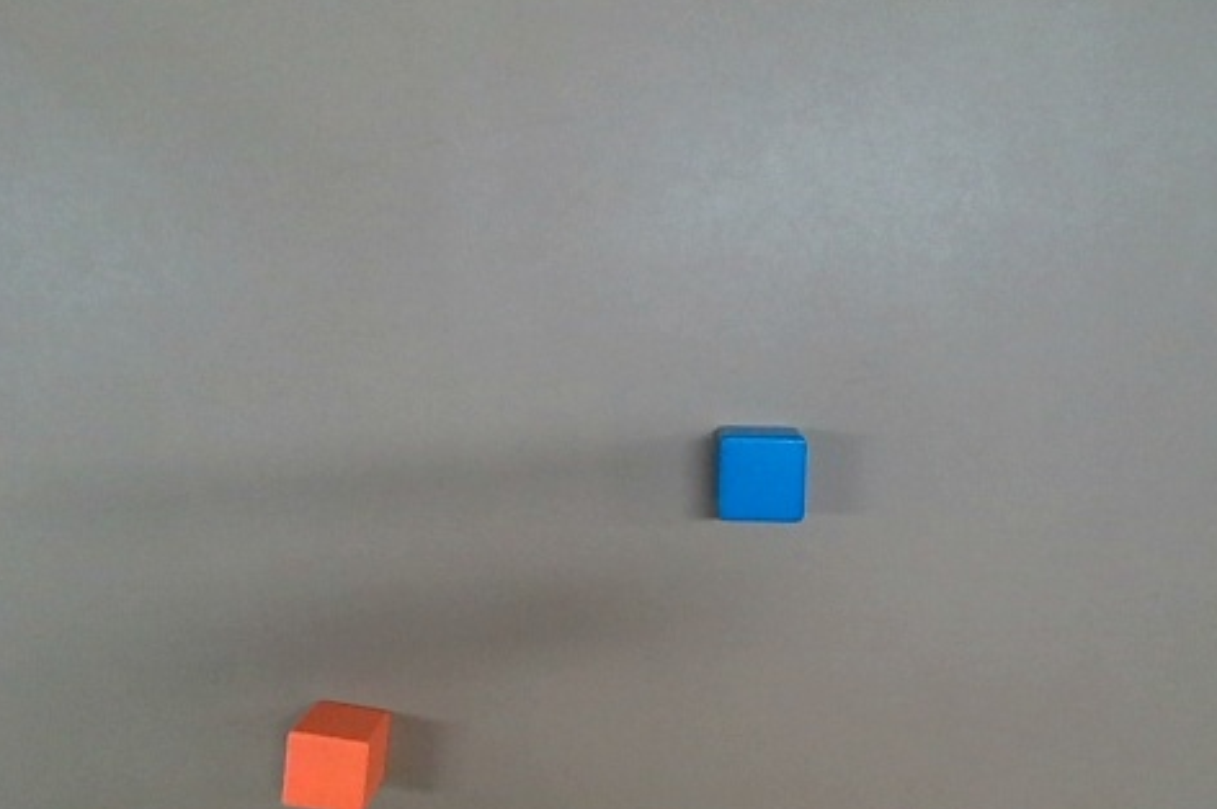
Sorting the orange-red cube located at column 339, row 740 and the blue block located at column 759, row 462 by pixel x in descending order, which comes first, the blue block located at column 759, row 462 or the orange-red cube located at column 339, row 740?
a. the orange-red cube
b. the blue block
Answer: b.
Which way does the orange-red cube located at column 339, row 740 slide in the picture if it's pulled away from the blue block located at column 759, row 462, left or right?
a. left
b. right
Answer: a.
